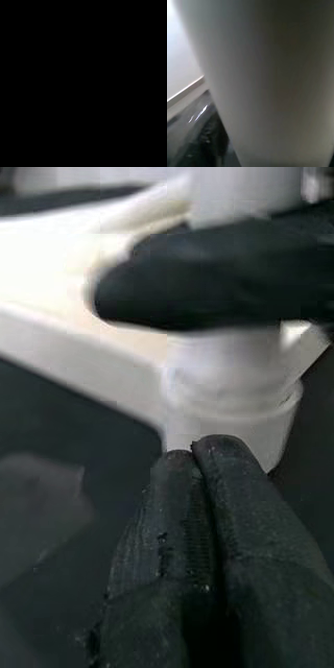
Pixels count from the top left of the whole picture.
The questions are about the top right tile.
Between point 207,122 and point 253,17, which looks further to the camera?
point 207,122

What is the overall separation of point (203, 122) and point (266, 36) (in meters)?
0.046

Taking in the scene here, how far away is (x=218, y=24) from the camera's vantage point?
0.149ft

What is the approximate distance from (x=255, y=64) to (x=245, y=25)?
13mm

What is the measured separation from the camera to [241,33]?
4.5 cm

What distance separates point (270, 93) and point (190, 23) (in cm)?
3.9

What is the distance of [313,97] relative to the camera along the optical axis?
54mm

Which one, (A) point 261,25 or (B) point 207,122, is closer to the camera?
(A) point 261,25

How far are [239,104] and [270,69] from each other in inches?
0.82

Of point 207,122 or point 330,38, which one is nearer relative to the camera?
point 330,38

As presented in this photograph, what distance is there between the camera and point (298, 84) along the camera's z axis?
51 millimetres

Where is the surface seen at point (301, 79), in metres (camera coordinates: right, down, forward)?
(0.018, -0.002, 0.050)

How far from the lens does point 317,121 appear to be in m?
0.060

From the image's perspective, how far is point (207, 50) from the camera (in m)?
0.054

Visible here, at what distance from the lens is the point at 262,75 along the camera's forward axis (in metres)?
0.050

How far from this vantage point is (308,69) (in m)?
0.048

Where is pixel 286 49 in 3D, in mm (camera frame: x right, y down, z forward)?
(12, -11, 45)
